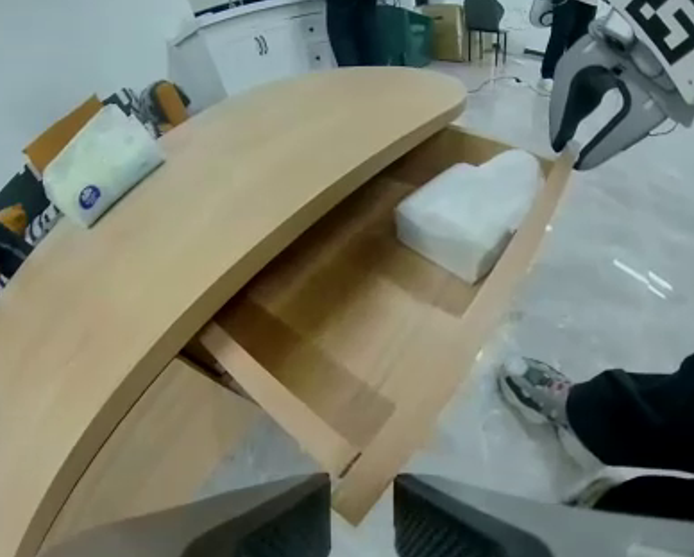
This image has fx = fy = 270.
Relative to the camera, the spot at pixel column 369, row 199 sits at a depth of 325 mm.
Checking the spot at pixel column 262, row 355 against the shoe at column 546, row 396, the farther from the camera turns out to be the shoe at column 546, row 396.
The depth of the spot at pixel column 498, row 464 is 367 mm.
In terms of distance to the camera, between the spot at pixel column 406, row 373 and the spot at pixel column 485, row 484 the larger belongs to the spot at pixel column 485, row 484.
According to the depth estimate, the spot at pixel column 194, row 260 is 152 mm from the camera.
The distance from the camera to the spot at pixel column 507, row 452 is 378 mm.
